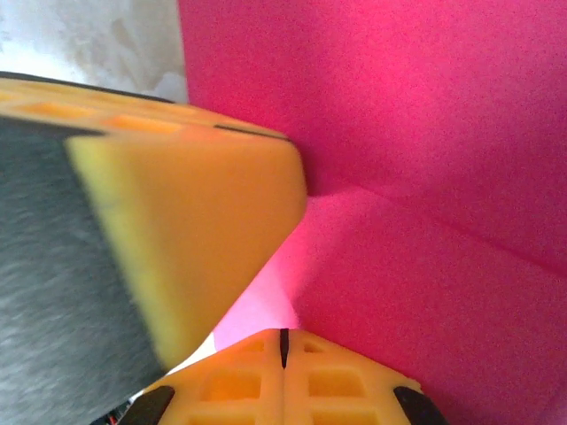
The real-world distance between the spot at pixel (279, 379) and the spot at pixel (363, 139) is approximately 1.8 inches.
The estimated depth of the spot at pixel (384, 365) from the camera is 3.0 inches.
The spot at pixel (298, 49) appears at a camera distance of 2.5 inches.
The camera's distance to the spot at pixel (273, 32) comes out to 2.5 inches.
